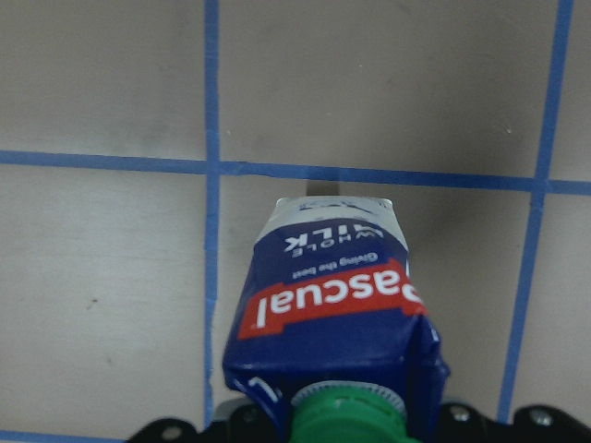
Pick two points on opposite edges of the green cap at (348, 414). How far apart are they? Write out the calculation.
Real size ≈ 2.9 cm
Edges: (294, 414), (402, 414)
Apparent size = 402 - 294 = 108 px
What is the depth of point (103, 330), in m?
0.341
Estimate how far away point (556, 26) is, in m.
0.285
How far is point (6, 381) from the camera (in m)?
0.354
